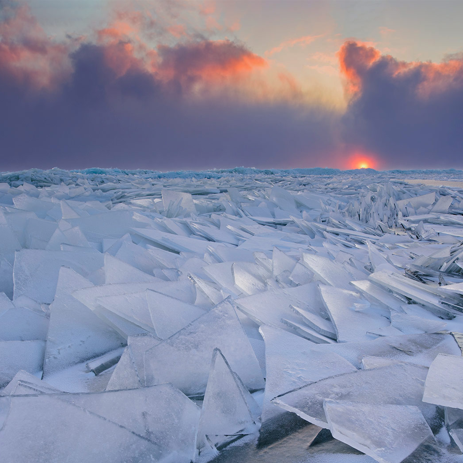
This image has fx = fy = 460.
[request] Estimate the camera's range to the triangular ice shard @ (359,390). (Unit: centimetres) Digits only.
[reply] 167
